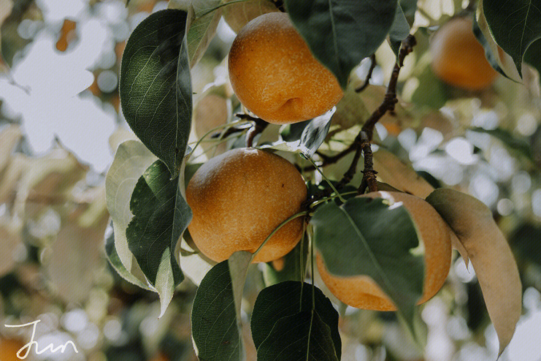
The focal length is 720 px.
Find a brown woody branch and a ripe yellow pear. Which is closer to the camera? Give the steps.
Brown woody branch: at (369, 130), depth ≈ 53.5 cm
Ripe yellow pear: at (432, 258), depth ≈ 40.5 cm
Comparison: 40.5 < 53.5
Answer: ripe yellow pear
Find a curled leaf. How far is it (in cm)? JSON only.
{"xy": [485, 256], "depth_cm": 43.0}
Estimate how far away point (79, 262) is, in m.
0.713
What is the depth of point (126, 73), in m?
0.425
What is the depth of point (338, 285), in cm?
41.6
